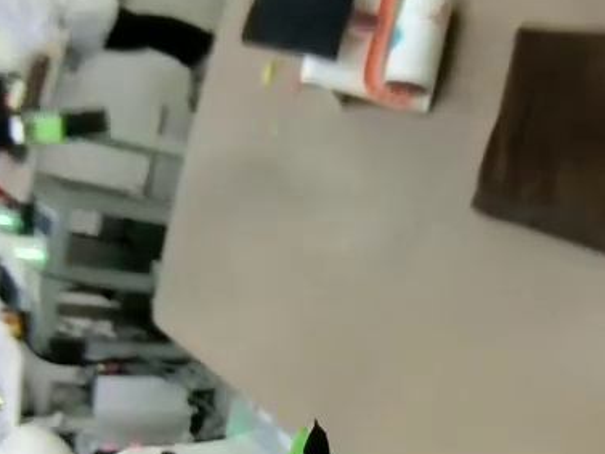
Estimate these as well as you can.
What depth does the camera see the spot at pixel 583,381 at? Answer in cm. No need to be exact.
36

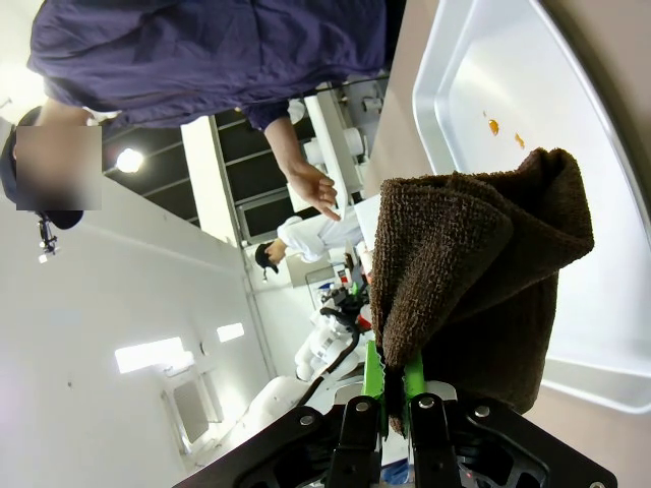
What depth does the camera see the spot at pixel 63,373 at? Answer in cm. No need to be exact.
162

